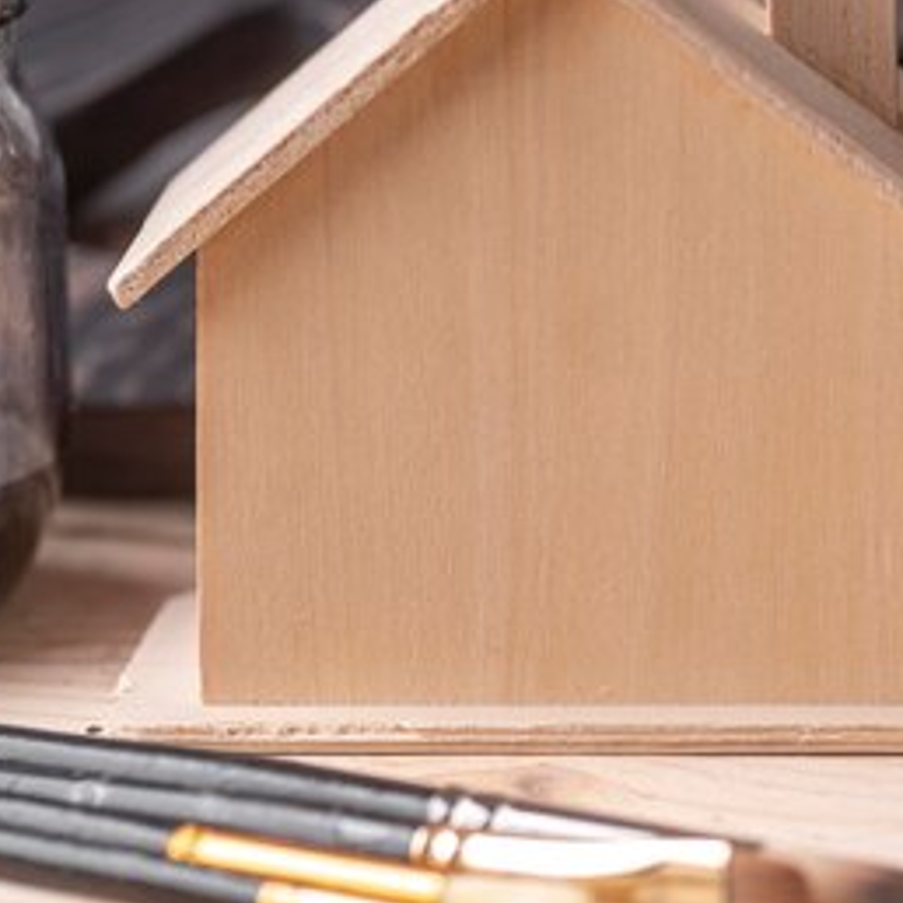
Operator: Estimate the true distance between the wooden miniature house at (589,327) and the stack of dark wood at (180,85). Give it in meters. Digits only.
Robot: 0.151
